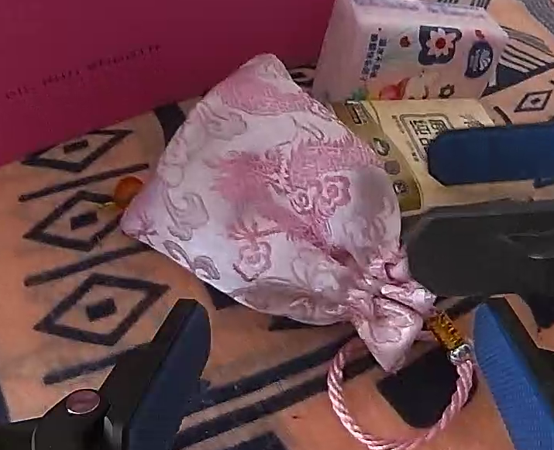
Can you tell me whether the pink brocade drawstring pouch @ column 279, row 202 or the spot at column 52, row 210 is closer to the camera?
pink brocade drawstring pouch @ column 279, row 202

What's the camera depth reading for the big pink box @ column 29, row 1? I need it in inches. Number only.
4.5

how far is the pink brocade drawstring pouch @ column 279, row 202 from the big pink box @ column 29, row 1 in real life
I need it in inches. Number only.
3.7

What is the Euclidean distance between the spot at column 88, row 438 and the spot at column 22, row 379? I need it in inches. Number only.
2.5

